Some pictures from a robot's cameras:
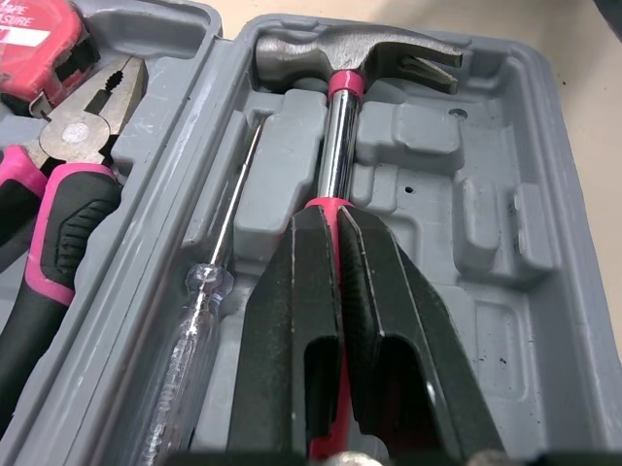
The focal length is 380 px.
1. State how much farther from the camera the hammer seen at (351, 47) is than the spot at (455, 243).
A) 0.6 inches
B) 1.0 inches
B
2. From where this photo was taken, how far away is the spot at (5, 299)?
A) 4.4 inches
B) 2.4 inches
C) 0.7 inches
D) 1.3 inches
A
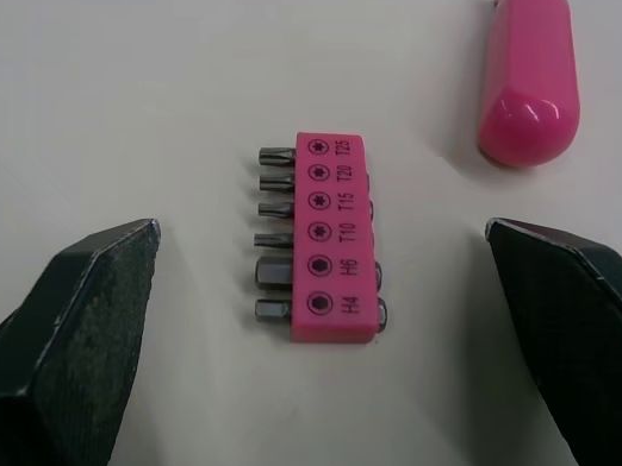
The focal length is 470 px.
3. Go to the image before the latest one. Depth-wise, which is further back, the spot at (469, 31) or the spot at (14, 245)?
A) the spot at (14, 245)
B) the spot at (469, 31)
B
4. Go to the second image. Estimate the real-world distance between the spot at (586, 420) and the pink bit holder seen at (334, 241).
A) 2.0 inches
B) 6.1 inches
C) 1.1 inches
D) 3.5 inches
A
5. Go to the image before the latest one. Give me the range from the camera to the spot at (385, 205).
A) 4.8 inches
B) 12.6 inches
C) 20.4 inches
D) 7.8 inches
A
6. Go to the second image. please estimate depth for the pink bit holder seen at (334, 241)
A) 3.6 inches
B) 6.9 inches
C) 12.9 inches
A
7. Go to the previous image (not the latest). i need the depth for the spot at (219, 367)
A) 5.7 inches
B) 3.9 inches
B
